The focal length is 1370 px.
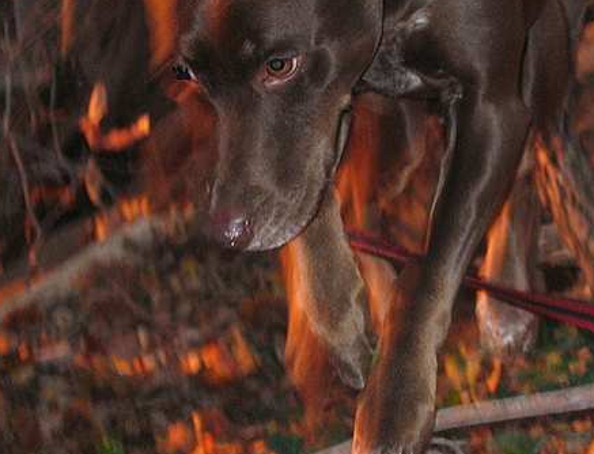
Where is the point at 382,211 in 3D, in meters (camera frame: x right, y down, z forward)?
(0.29, -0.05, 4.66)

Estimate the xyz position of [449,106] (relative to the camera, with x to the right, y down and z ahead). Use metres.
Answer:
(0.38, -0.30, 3.40)

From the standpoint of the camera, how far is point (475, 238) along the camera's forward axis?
323 centimetres

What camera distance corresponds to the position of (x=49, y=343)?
17.0 feet

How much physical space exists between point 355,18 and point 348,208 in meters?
1.55

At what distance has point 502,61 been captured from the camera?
3.30m

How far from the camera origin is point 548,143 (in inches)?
169

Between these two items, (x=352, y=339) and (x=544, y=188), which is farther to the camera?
(x=544, y=188)

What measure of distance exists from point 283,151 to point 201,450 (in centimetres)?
153

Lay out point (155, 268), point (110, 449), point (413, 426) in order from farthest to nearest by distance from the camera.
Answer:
point (155, 268), point (110, 449), point (413, 426)

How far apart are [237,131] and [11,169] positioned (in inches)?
111

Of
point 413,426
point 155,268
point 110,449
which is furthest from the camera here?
point 155,268

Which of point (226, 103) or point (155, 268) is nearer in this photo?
point (226, 103)

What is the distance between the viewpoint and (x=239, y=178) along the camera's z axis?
3014 mm

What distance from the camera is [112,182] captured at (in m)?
6.06

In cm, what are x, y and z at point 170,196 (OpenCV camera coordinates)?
(-54, -13, 591)

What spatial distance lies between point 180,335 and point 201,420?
800mm

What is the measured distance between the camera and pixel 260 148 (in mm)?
3033

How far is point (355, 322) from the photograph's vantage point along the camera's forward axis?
3.45 m

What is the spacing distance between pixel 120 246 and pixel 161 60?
1.79m

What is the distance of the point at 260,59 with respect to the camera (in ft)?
9.81

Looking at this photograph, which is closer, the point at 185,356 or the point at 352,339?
the point at 352,339

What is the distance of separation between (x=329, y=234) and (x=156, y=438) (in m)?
1.28
